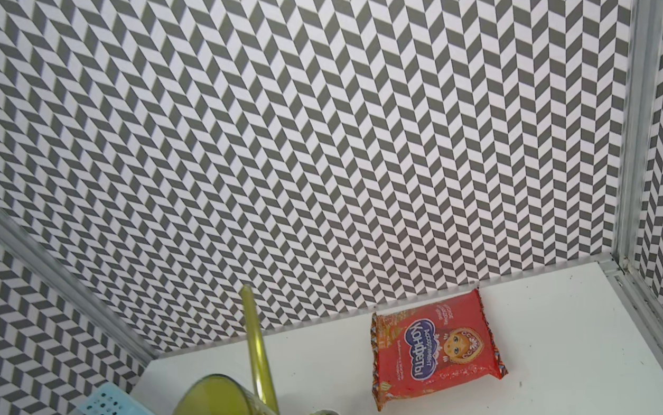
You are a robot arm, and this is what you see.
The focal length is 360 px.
Is the distance from the camera to point (x=654, y=10) greater than the distance to point (x=450, y=186)?
A: No B: Yes
A

Which is closer to the camera if you compare point (x=377, y=184) and point (x=473, y=83)?
A: point (x=377, y=184) B: point (x=473, y=83)
B

How far away does point (x=159, y=14) sit from the point where this was shot?
A: 0.577m B: 1.801m C: 1.233m D: 0.843m
A

Which one is closer up, point (x=609, y=411) or point (x=354, y=371)?
A: point (x=609, y=411) B: point (x=354, y=371)
A

How far is point (x=609, y=411) from point (x=159, y=14)?
A: 0.830m B: 1.163m
A

